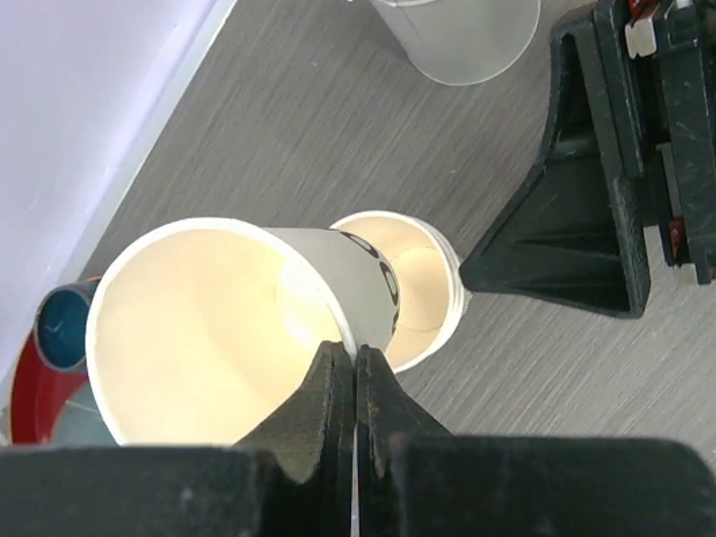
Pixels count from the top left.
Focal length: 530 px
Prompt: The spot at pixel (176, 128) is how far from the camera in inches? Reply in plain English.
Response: About 20.3 inches.

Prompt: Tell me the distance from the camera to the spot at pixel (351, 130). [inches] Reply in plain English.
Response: Depth: 17.6 inches.

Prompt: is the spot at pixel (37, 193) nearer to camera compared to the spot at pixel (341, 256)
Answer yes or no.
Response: No

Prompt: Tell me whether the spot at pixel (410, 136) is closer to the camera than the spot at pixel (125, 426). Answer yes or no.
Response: No

